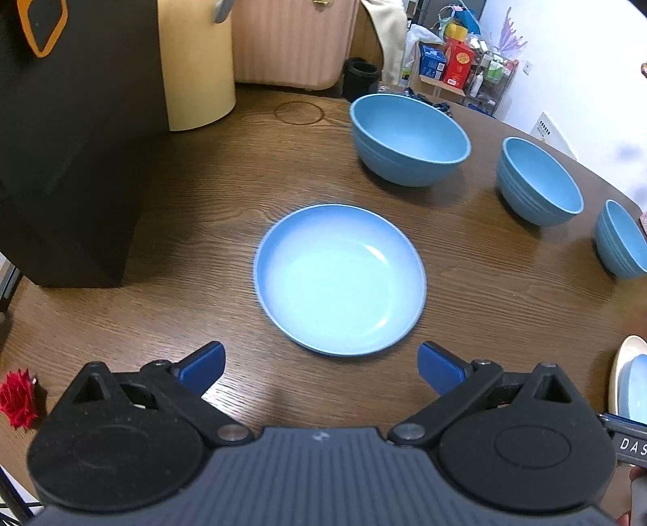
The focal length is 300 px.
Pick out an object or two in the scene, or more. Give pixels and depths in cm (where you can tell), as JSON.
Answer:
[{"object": "wooden table", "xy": [485, 307], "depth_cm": 28.0}, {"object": "black box", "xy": [68, 141]}, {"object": "shallow blue plate", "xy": [341, 278], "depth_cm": 27.1}]

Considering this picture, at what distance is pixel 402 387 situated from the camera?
232 mm

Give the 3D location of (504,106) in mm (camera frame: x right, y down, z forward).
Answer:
(1208, -1082, 1511)

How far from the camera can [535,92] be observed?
1151mm

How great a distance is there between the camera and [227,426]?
6.3 centimetres

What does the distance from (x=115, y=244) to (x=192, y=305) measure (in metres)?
0.10

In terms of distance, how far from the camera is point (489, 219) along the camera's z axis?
1.141 feet

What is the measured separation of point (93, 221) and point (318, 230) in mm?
205

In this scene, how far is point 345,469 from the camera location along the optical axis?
0.05 meters

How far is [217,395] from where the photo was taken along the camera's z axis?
0.21 meters

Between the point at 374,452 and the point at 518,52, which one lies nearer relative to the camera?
the point at 374,452

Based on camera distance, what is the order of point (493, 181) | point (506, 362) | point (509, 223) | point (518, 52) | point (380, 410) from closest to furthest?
point (380, 410)
point (506, 362)
point (509, 223)
point (493, 181)
point (518, 52)

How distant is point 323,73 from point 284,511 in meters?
0.51

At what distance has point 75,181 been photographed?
162 mm

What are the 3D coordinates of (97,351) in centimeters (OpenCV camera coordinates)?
(-20.4, 7.3, 21.1)

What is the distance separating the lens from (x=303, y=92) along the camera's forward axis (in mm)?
455

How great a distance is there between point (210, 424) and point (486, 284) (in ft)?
1.02

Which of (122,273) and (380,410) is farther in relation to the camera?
(122,273)
